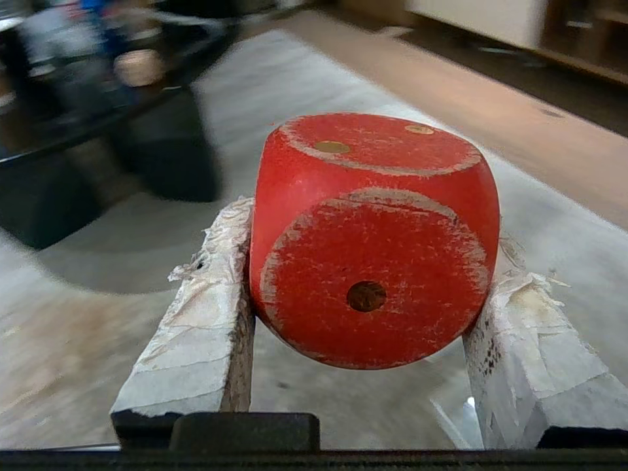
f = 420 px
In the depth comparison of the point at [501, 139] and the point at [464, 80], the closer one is the point at [501, 139].
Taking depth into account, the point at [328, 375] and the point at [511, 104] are 1.08m apart.
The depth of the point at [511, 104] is 1.35m.
